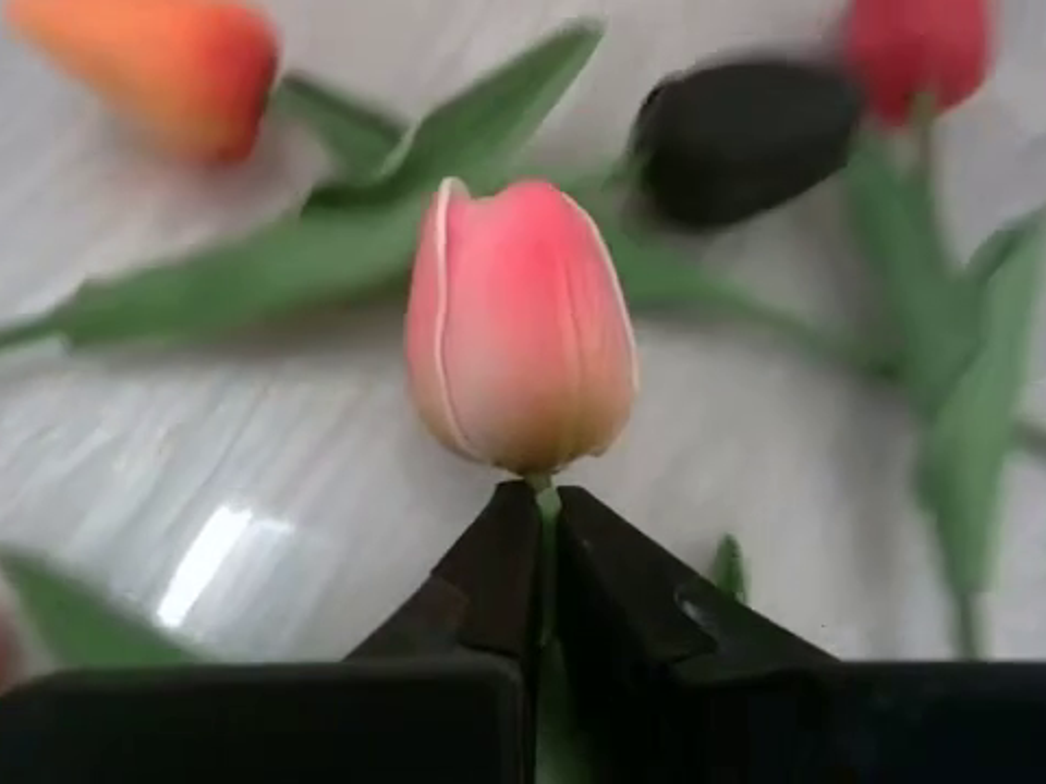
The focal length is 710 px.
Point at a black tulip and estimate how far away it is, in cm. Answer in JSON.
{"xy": [746, 123], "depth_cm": 13.4}
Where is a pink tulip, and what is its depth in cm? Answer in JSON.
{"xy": [519, 327], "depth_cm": 9.6}
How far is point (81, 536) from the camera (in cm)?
12.1
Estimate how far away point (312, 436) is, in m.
0.131
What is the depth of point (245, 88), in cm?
12.4
